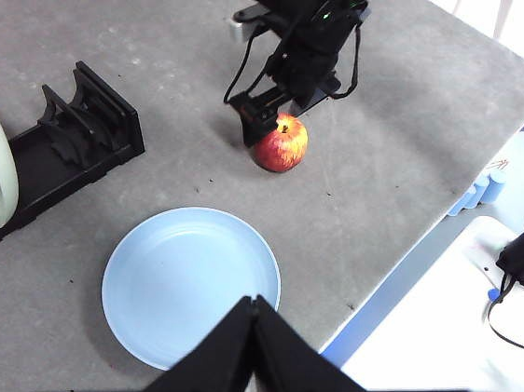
Q1. open gripper how much for the apple?
A1. approx. 0.077 m

Q2. How much distance separates the camera from the blue plate?
A2. approx. 0.510 m

Q3. Say the depth of the apple.
A3. approx. 0.562 m

